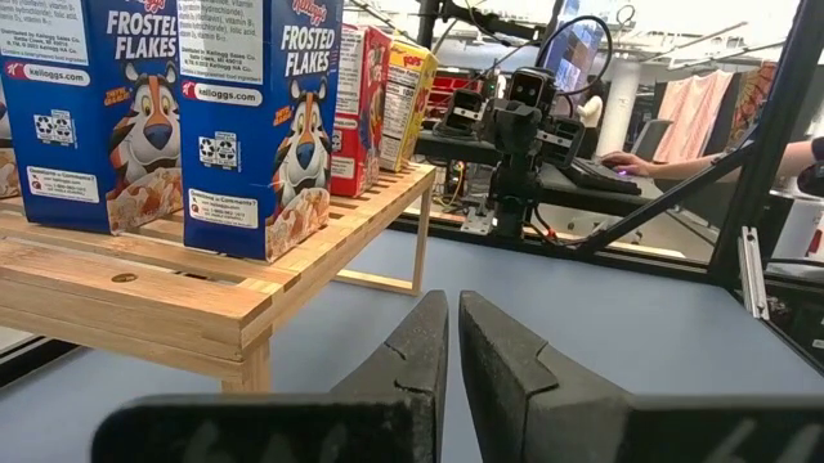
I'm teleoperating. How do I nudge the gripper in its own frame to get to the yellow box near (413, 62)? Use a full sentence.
The TCP reaches the yellow box near (413, 62) after a tool-frame translation of 0.5 inches left, 2.9 inches up and 12.9 inches forward.

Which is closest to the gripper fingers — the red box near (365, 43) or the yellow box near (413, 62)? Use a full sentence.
Comparing distances from the fingertips to the red box near (365, 43) and to the yellow box near (413, 62), the shorter one belongs to the red box.

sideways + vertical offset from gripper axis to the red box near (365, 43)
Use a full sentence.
The alignment correction needed for the red box near (365, 43) in gripper coordinates is 1.8 inches left and 3.2 inches up.

